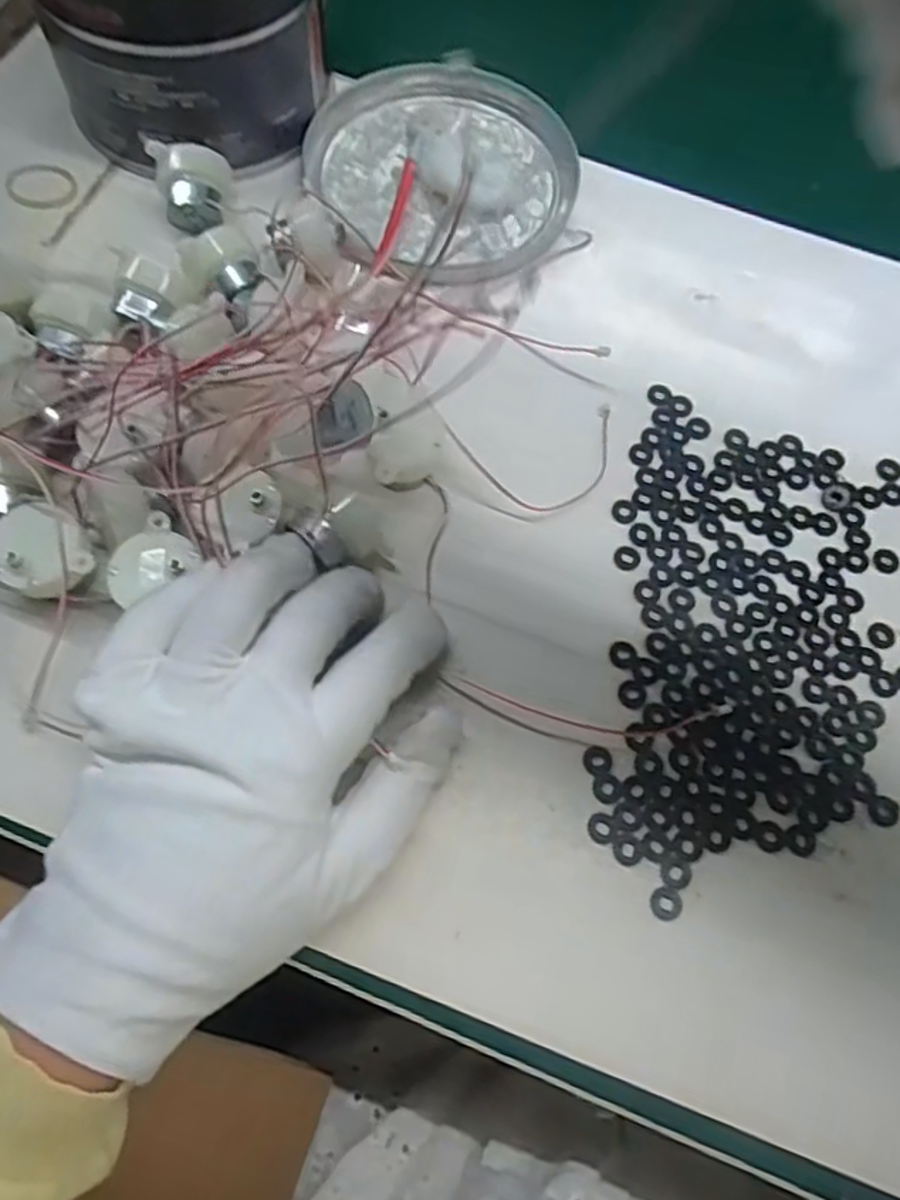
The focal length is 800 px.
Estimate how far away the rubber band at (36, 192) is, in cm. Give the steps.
Opposite edges: (4, 187), (78, 187)
Real size ≈ 3.4 cm
Size in pixels = 78 − 4 = 74 px
Depth = focal length × real size ÷ size in pixels = 800 × 3.4 ÷ 74 = 36.8 cm
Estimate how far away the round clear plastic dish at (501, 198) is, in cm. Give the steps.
Opposite edges: (301, 173), (581, 173)
Real size ≈ 13.7 cm
Size in pixels = 581 − 301 = 280 px
Depth = focal length × real size ÷ size in pixels = 800 × 13.7 ÷ 280 = 39.1 cm
